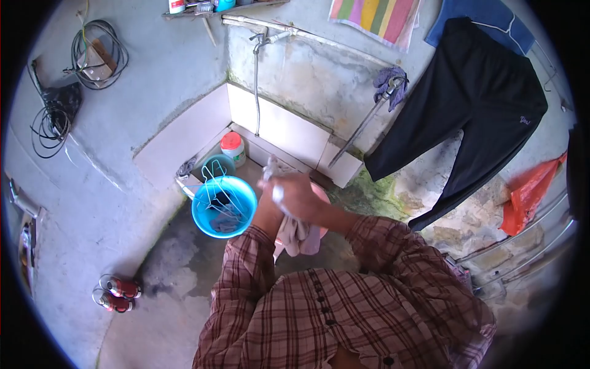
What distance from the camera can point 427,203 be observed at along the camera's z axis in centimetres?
90.4

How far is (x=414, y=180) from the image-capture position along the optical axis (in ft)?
2.937

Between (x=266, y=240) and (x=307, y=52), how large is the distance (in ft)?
2.792

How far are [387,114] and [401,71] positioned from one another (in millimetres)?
255

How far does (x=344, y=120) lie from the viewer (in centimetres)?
95.7

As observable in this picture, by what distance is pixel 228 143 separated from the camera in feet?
4.278

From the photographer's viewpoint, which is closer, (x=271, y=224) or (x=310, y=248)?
(x=271, y=224)

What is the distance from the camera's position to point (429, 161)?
77.0cm

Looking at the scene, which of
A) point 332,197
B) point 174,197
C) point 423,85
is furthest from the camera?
point 332,197

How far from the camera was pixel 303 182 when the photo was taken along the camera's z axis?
1.141 feet

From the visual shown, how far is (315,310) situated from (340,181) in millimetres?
1064

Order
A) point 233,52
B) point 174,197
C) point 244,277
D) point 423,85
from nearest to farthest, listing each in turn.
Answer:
point 244,277 → point 423,85 → point 233,52 → point 174,197

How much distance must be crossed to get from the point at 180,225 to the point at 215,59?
1.263m

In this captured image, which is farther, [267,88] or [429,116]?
[267,88]

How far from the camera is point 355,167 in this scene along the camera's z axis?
3.518ft

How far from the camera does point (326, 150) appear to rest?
1115 millimetres

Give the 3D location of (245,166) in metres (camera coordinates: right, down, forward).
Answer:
(-0.402, -0.059, 1.552)

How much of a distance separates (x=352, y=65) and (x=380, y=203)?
89.9 cm

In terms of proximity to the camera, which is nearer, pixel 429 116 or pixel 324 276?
pixel 324 276

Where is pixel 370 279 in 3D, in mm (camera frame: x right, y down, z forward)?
(127, 176, 259)

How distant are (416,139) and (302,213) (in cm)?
64.1

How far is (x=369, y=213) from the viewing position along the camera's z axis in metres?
1.324

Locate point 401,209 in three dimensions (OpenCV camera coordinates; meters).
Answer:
(0.714, 0.238, 1.095)
